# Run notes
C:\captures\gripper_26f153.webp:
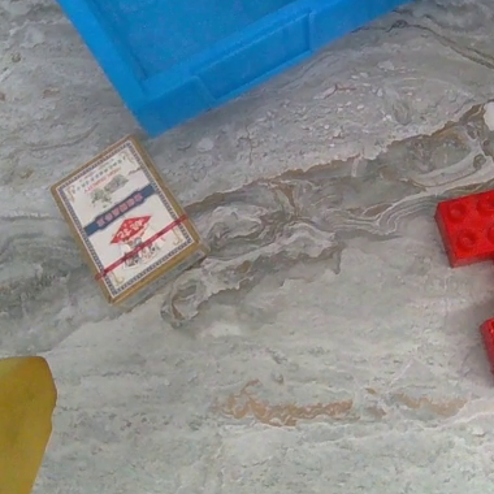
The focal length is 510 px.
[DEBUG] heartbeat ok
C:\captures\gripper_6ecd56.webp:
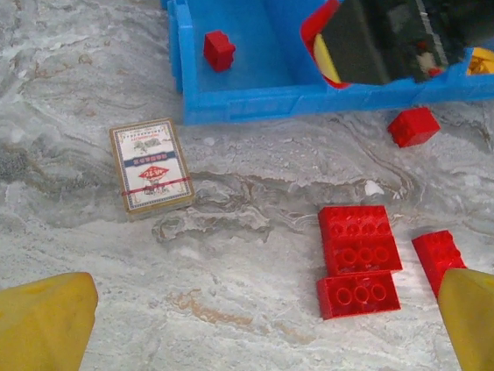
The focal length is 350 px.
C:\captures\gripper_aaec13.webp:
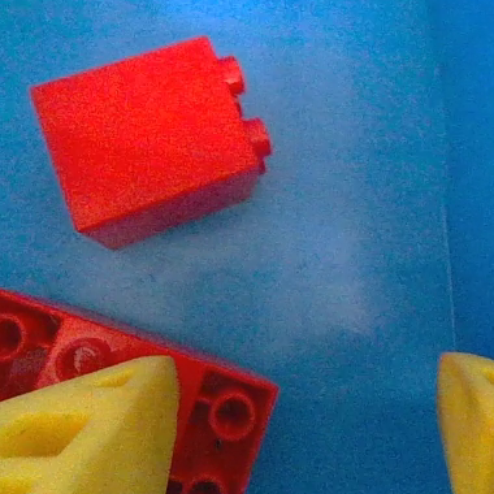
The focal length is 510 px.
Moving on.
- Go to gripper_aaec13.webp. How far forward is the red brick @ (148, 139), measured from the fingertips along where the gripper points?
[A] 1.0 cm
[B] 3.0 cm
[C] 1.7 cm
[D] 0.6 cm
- [B] 3.0 cm
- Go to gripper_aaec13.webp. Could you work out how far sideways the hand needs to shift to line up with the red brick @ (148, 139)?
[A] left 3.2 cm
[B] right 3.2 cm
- [A] left 3.2 cm
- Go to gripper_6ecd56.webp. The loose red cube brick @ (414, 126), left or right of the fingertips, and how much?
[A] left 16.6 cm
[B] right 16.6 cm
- [B] right 16.6 cm
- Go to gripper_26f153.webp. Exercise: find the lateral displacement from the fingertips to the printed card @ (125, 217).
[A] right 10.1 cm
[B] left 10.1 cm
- [B] left 10.1 cm
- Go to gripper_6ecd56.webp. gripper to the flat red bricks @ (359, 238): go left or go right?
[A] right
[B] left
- [A] right
